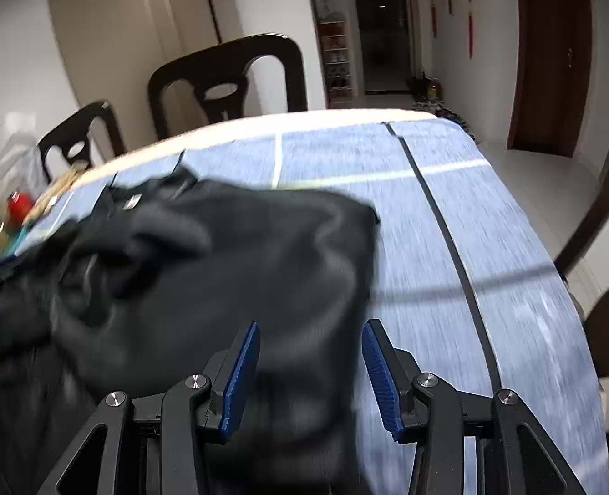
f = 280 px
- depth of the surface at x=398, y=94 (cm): 290.0
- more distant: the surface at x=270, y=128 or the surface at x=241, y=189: surface at x=270, y=128
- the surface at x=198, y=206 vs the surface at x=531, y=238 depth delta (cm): 7.5
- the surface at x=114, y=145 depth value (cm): 65.7
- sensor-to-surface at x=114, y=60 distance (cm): 73.3
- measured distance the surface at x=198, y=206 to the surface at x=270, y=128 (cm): 24.6
